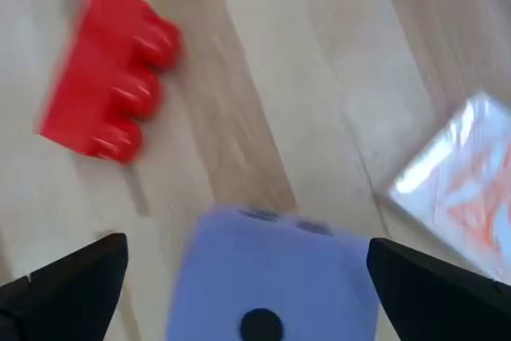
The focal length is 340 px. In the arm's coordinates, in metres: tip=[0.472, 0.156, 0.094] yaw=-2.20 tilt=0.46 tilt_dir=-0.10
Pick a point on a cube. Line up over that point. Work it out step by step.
Cube: at (269, 295)
Spot straight below the gripper: (259, 241)
Error right in the image ≈ 0.005 m
Error up in the image ≈ -0.020 m
Image right, in the arm's axes = (cos(yaw), sin(yaw)) = (cos(-2.20), sin(-2.20)) = (-0.589, -0.808)
Image up, in the arm's axes = (-sin(yaw), cos(yaw)) = (0.808, -0.589)
Move = error right × image right + error up × image up = 0.005 × (-0.589, -0.808) + (-0.020) × (0.808, -0.589) = (-0.019, 0.008) m
New position = tip + move = (0.472, 0.156) + (-0.019, 0.008) = (0.453, 0.164) m
Distance to move = √((-0.019)² + 0.008²) = 0.021 m
Lined up already (within 0.02 m)? 0.021 ≥ 0.02, so no
